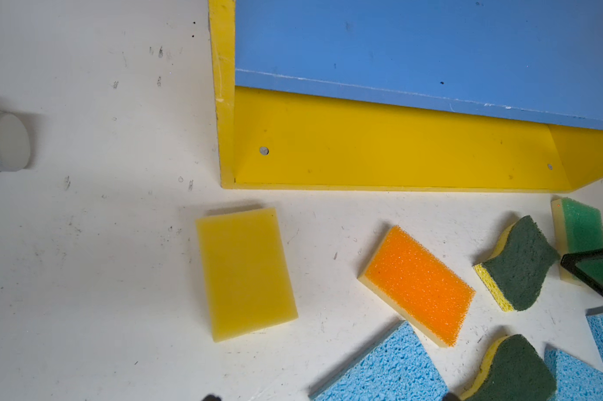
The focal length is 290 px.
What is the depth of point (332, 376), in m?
0.275
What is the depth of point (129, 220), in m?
0.263
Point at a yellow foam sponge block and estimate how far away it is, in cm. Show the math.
Pixel: (241, 247)
Edge pixels: (238, 212), (255, 330)
Size in the image = sqrt((255 - 238)**2 + (330 - 212)**2) = 119 px
Physical size ~ 9.7 cm
Depth = focal length * physical size / size in the image = 290 * 9.7 / 119 = 23.6 cm
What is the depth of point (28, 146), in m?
0.246
